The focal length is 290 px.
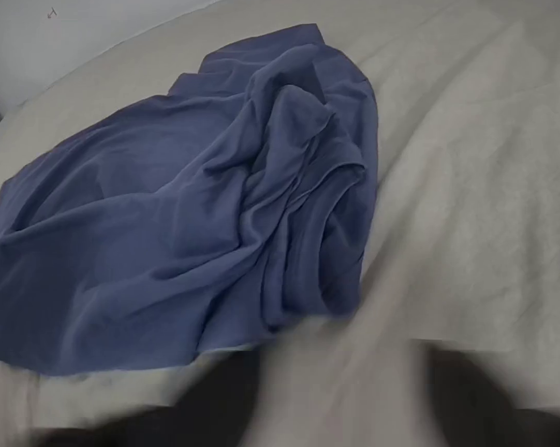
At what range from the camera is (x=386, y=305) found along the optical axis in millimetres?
149

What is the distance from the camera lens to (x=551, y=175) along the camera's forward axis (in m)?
0.152

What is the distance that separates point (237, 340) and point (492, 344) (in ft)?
0.509

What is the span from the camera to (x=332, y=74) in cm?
32.0

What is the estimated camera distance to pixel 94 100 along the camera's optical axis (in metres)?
0.463

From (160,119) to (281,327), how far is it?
263mm

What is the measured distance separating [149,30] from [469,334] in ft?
3.259

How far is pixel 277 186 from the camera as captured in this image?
21.1 cm

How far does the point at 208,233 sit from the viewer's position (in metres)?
0.210

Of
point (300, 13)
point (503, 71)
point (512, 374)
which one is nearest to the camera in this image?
point (512, 374)

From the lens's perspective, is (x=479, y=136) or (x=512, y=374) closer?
(x=512, y=374)

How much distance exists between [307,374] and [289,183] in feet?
0.419

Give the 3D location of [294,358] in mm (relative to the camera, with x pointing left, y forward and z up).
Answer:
(-6, 152, -74)

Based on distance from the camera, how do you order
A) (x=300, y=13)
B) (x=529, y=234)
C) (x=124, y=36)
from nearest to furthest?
(x=529, y=234) < (x=300, y=13) < (x=124, y=36)

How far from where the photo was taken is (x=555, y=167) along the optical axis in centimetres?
15.5

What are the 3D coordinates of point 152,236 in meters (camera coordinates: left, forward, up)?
(0.109, 0.239, -0.011)

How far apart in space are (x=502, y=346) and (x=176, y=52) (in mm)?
599

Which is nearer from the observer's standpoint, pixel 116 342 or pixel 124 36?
pixel 116 342

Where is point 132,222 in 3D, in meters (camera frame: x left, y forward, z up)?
(0.136, 0.252, 0.000)

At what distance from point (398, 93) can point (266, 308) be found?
0.708 ft

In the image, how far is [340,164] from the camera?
20.7 cm

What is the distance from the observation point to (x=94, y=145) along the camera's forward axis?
1.081 ft

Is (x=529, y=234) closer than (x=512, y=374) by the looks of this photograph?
No
